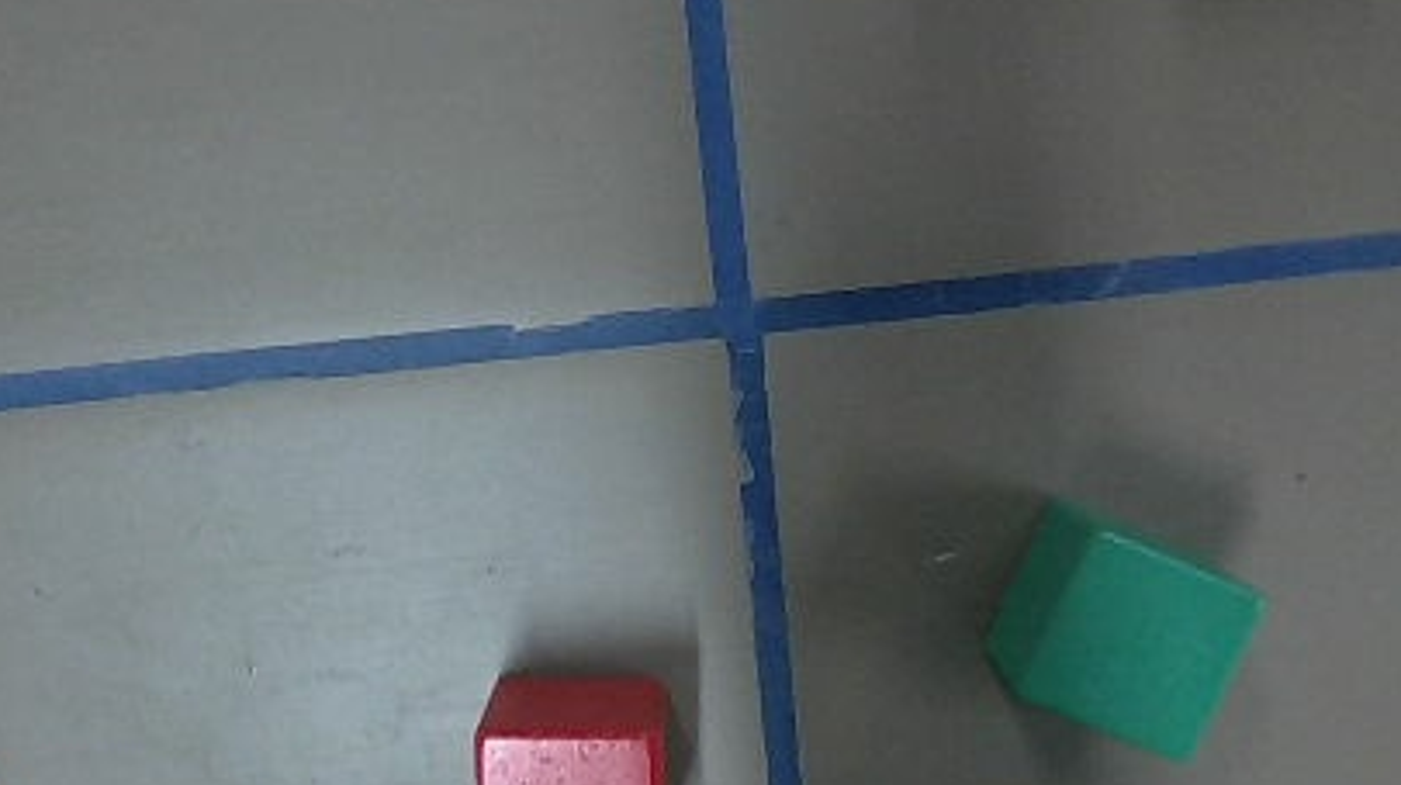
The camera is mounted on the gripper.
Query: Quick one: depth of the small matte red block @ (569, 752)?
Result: 418 millimetres
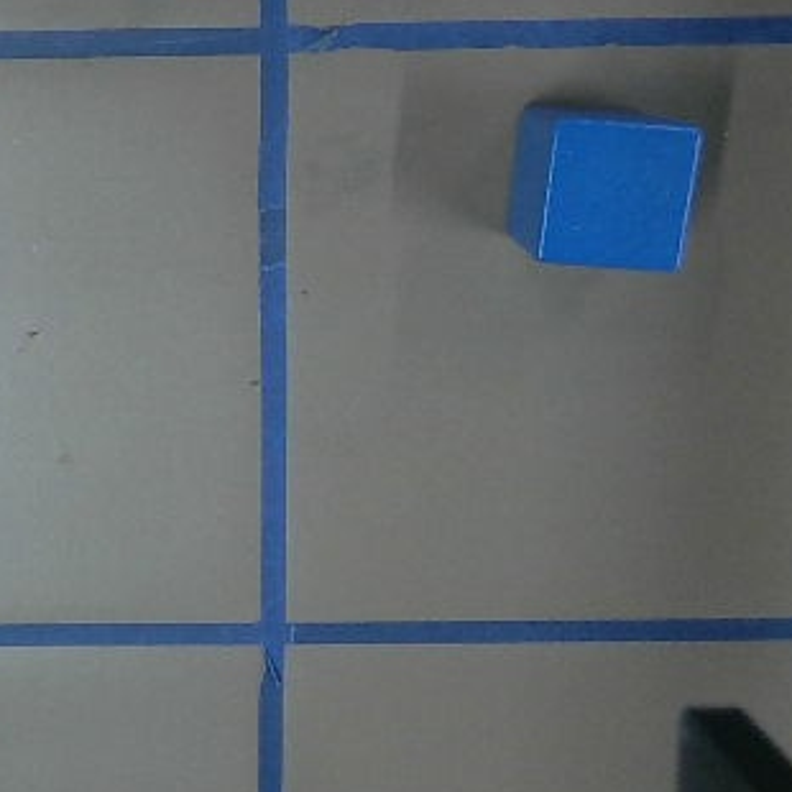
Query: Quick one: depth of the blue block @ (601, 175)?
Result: 394 millimetres
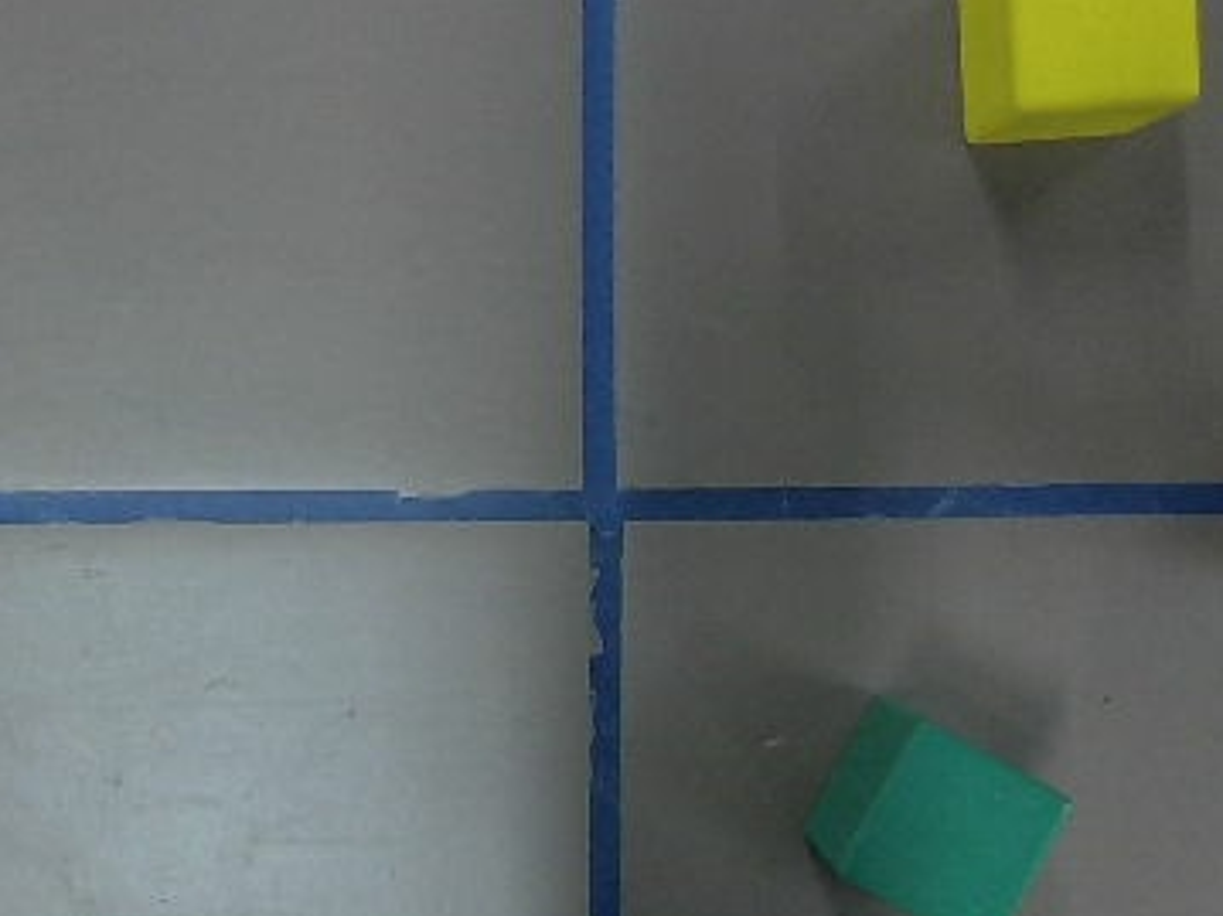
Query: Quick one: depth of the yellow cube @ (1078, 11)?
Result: 422 millimetres
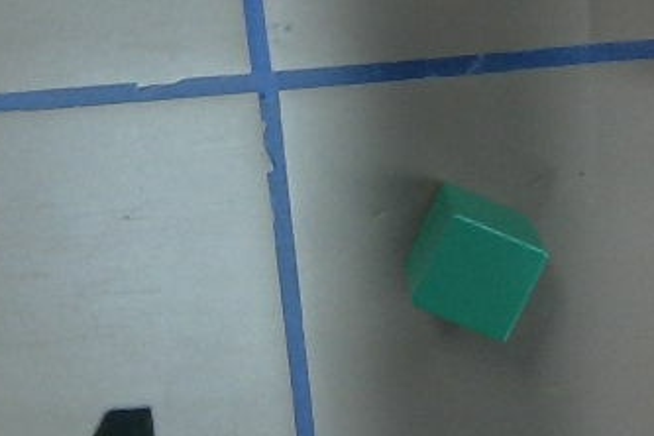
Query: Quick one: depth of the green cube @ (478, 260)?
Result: 414 millimetres
